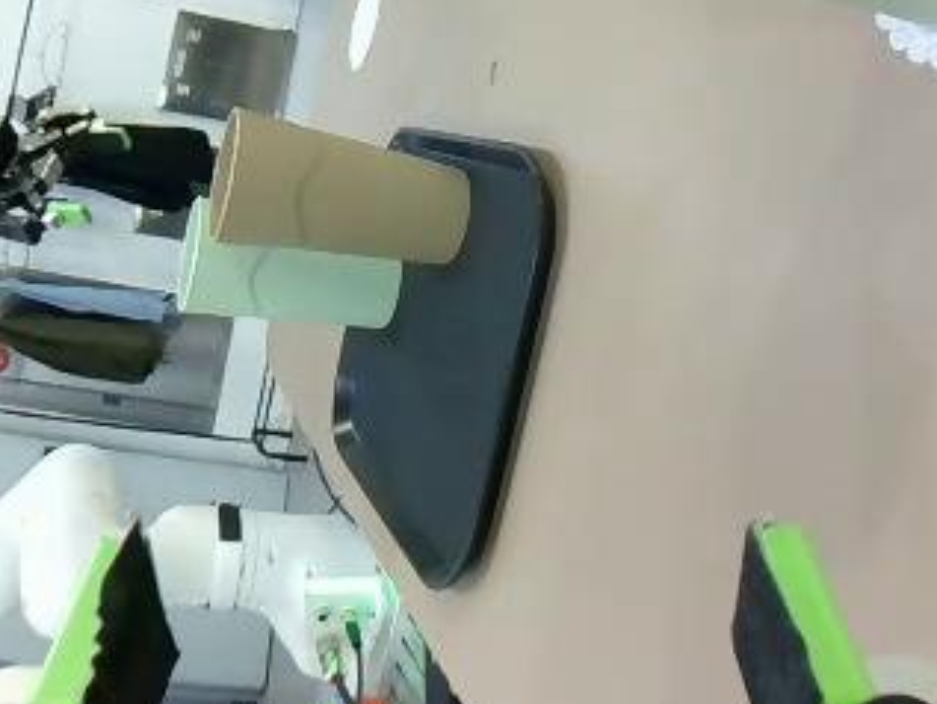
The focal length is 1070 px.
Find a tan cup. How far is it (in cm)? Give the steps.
Pixel: (294, 184)
Opposite edges: (330, 249), (354, 139)
Apparent span = √((354 - 330)² + (249 - 139)²) = 113 px
True span ≈ 7.0 cm
Distance from the camera = focal length × true span / apparent span = 1070 × 7.0 / 113 = 66.3 cm
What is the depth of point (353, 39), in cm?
111.0
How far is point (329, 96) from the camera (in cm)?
116.7
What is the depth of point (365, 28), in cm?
107.8
